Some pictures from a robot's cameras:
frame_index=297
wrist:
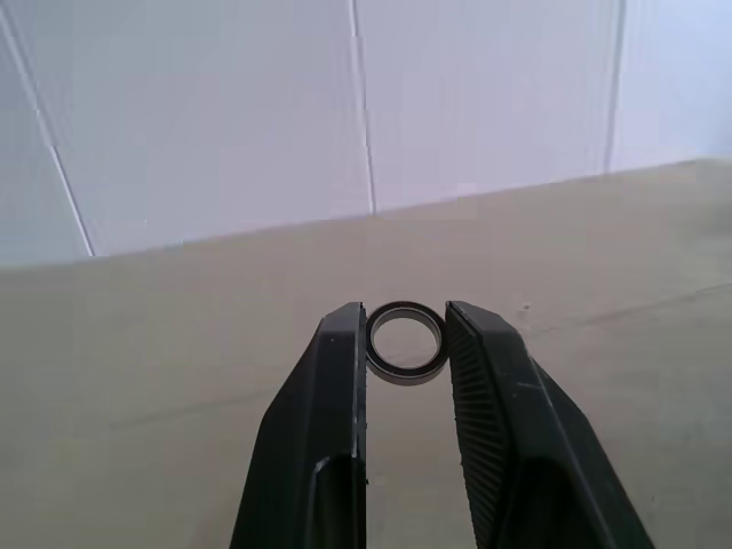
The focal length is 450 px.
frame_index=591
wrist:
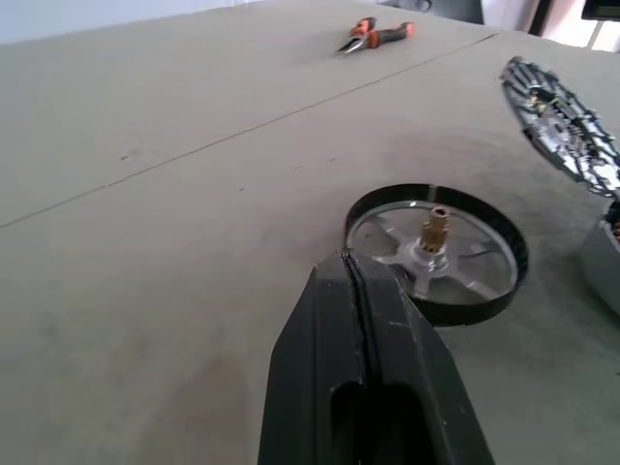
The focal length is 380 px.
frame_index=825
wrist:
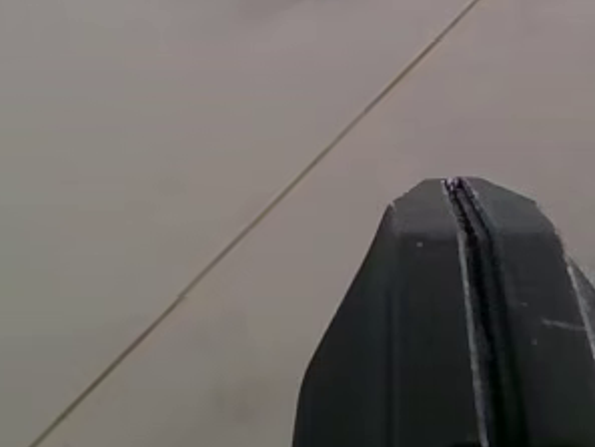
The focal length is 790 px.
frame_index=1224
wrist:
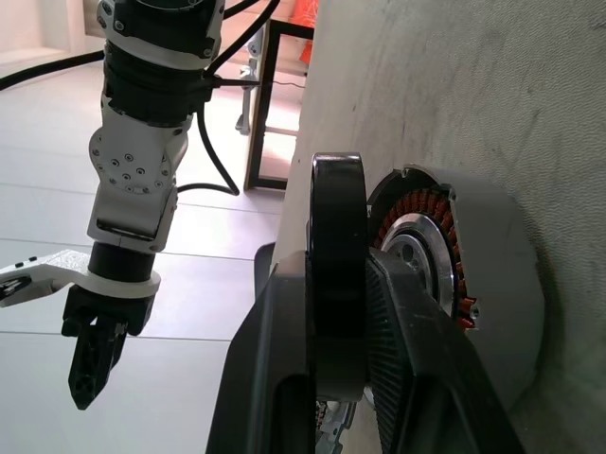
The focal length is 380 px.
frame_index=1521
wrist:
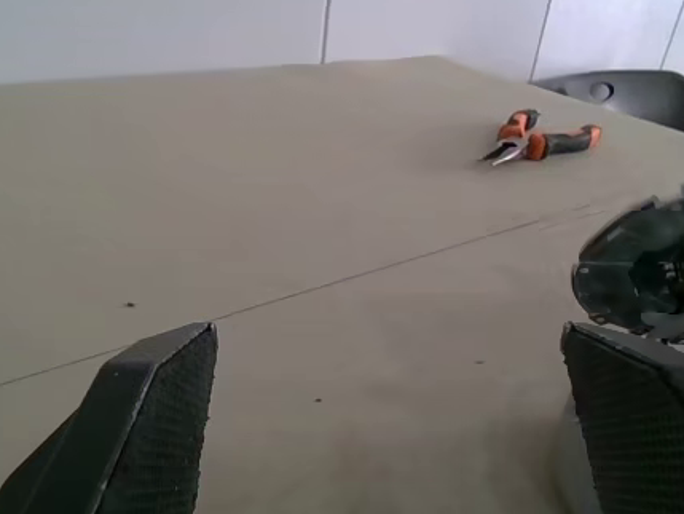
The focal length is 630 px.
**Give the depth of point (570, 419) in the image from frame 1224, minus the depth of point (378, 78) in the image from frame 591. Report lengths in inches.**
-11.6

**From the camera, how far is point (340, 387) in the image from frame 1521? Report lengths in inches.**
9.0

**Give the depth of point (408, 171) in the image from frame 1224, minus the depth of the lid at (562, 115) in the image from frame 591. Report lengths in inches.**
-2.4

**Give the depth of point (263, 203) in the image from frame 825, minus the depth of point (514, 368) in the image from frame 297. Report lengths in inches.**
8.1

